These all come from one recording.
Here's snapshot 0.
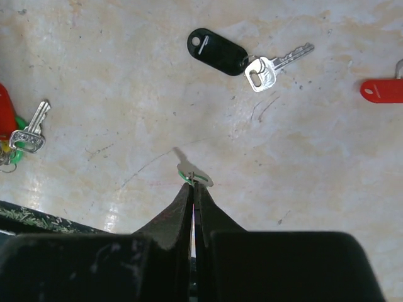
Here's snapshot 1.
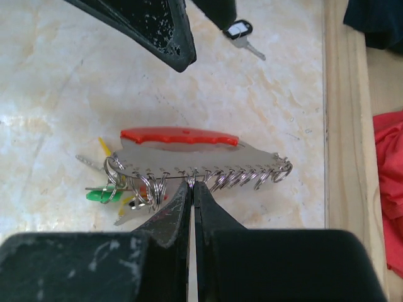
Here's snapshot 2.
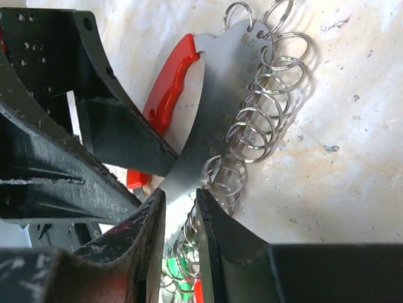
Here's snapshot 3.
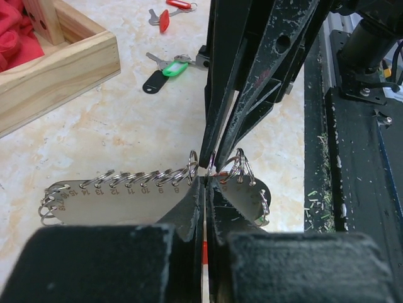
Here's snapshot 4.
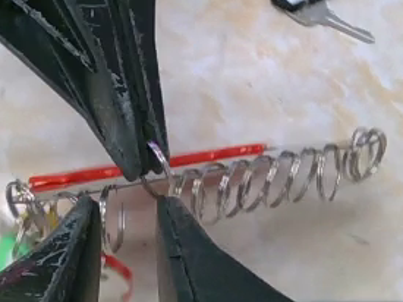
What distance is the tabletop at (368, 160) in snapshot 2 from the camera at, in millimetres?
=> Looks like 117 mm.
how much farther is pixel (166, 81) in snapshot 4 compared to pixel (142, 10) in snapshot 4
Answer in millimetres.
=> Around 153 mm deeper.
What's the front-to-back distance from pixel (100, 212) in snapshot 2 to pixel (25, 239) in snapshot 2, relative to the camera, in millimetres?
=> Depth difference is 258 mm.
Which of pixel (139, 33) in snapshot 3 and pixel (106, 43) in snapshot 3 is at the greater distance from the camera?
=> Pixel (139, 33) in snapshot 3, I'd say.
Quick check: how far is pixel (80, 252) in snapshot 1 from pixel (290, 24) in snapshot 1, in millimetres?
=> 397 mm or so.
